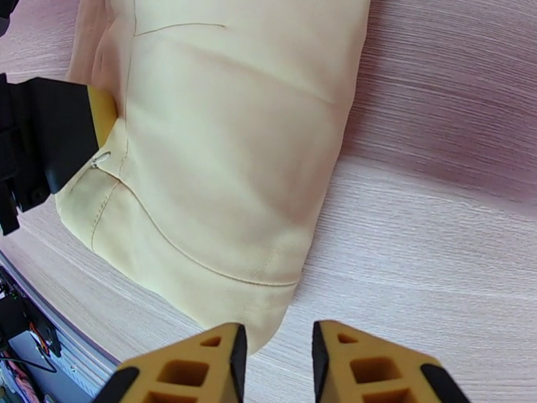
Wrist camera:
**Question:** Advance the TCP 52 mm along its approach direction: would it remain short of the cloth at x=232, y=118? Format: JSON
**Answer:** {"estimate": true}

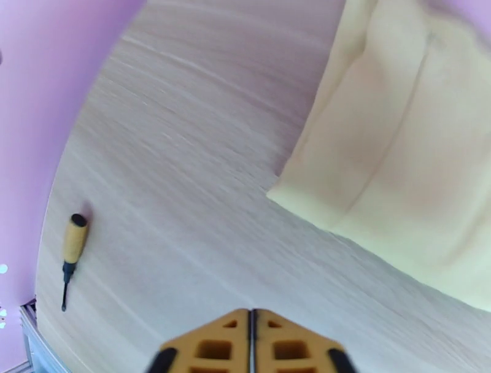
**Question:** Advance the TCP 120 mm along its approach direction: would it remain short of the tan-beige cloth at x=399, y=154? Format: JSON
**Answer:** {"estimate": false}

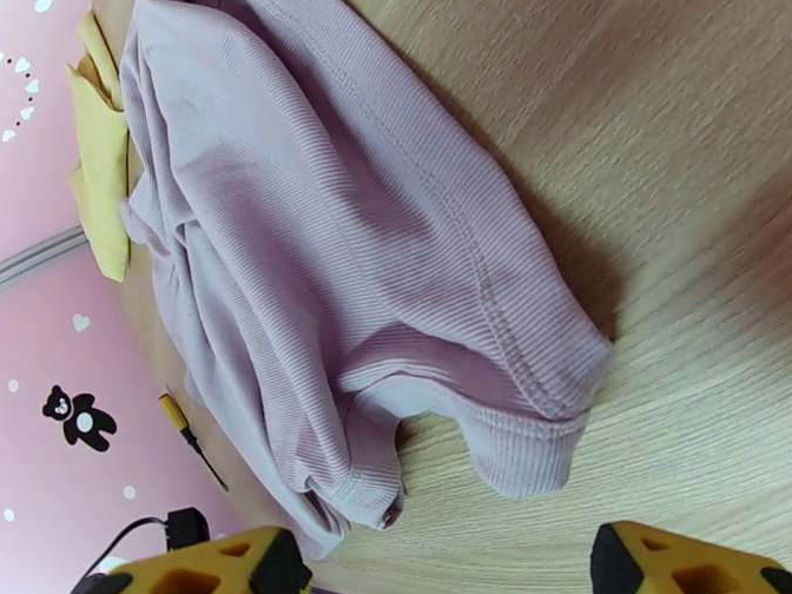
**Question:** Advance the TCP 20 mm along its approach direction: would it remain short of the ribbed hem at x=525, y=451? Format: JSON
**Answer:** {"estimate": true}

